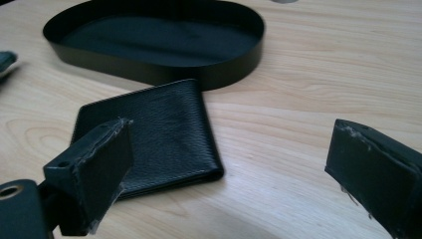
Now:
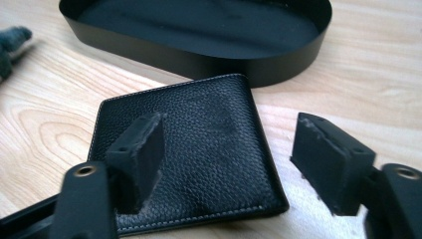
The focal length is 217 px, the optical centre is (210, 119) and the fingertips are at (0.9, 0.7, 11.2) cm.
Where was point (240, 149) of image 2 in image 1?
[189, 133]
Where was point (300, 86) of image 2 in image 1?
[244, 87]
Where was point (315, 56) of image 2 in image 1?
[256, 63]
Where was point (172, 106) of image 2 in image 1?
[138, 105]
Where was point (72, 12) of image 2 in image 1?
[55, 37]
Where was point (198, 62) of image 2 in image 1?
[161, 72]
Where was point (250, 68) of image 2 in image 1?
[202, 74]
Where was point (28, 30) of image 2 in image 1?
[14, 53]
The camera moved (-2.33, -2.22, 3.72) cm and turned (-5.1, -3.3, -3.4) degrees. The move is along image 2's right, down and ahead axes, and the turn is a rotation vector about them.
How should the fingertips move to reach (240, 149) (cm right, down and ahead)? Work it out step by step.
In image 1: (189, 133)
Lens distortion: small
Without the rotation = (189, 133) rotated by (5.1, 3.3, 3.4) degrees = (201, 113)
Parallax in x = 201 - 240 = -39 px
Pixels from centre = 201 - 210 = -9 px
Depth = (focal length * move right - pixels from centre * move ahead) / parallax = (217 * (-2.33) - (-9) * 3.72) / (-39) = (-505.61 - (-33.48)) / (-39) = -472.13 / (-39) = 12.1 cm
Right of the camera = (x - centre x) * depth / focal length = (240 - 210) * 12.1 / 217 = 1.7 cm
Down from the camera = (y - centre y) * depth / focal length = (149 - 119) * 12.1 / 217 = 1.7 cm
Offset = (right, down, depth) - fingertips = (1.7, 1.7, 12.1) - (0.9, 0.7, 11.2) = (0.8, 1.0, 0.9) cm
Between the fingers? maybe
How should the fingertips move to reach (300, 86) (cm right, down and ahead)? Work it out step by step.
In image 1: (244, 87)
Lens distortion: small
Without the rotation = (244, 87) rotated by (5.1, 3.3, 3.4) degrees = (260, 69)
Parallax in x = 260 - 300 = -40 px
Pixels from centre = 260 - 210 = 50 px
Depth = (focal length * move right - pixels from centre * move ahead) / parallax = (217 * (-2.33) - 50 * 3.72) / (-40) = (-505.61 - 186) / (-40) = -691.61 / (-40) = 17.3 cm
Right of the camera = (x - centre x) * depth / focal length = (300 - 210) * 17.3 / 217 = 7.2 cm
Down from the camera = (y - centre y) * depth / focal length = (86 - 119) * 17.3 / 217 = -2.6 cm
Offset = (right, down, depth) - fingertips = (7.2, -2.6, 17.3) - (0.9, 0.7, 11.2) = (6.3, -3.3, 6.1) cm
Between the fingers? no
